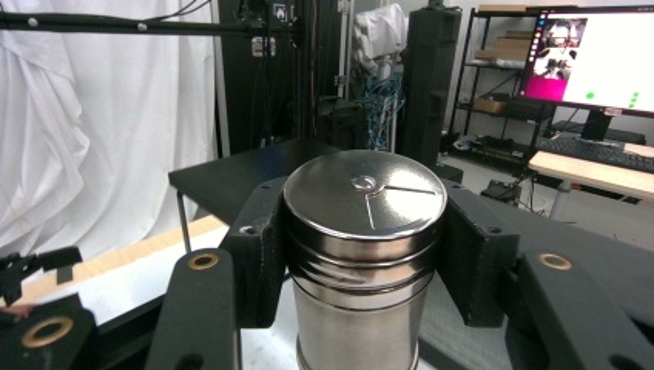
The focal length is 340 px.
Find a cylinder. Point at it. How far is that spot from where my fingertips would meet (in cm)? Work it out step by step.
Where the fingertips would meet: at (353, 203), depth ≈ 11.2 cm
Cylinder: at (366, 198), depth ≈ 8.2 cm
Forward = object depth - fingertip depth = 8.2 - 11.2 = -3.0 cm
Right of the fingertips ≈ 0.1 cm
Down from the fingertips ≈ -0.3 cm
Straight-line distance = √(forward² + right² + down²) = √((-3.0)² + 0.1² + (-0.3)²) = 3.0 cm
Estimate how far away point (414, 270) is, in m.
0.08
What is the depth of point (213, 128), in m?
1.89
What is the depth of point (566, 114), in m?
2.59
